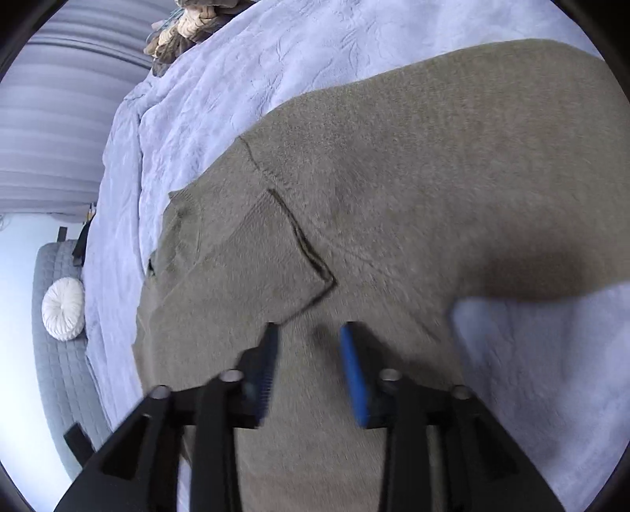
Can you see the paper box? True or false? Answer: False.
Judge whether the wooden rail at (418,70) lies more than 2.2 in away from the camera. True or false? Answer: There isn't a wooden rail in this view.
